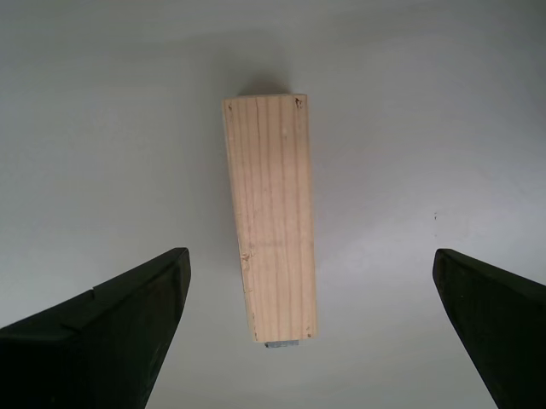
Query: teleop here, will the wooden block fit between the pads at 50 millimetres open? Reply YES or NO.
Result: YES.
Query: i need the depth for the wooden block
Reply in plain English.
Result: From where the picture was taken, the wooden block is about 140 millimetres away.
